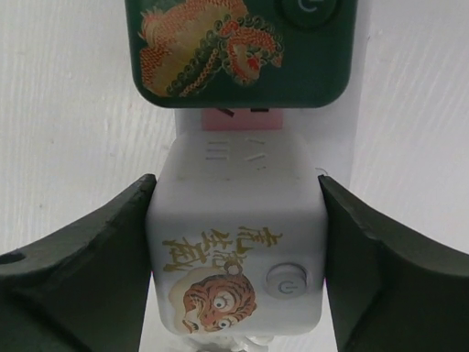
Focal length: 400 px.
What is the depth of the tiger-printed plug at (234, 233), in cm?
11.7
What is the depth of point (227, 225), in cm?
11.3
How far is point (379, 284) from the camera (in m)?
0.075
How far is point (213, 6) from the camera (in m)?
0.102
